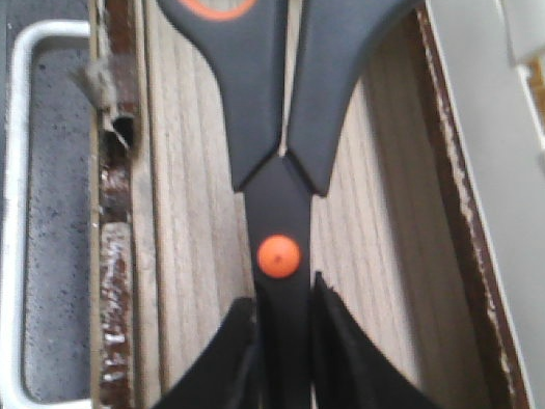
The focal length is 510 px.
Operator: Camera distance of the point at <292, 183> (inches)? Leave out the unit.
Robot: 3.7
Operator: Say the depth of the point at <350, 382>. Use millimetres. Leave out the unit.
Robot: 79
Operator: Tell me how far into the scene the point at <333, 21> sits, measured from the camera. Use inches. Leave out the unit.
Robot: 3.4
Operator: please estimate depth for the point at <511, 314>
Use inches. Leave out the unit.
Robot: 6.8
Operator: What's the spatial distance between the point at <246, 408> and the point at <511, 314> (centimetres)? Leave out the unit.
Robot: 12.5
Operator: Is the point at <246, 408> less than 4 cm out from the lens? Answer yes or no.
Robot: No.
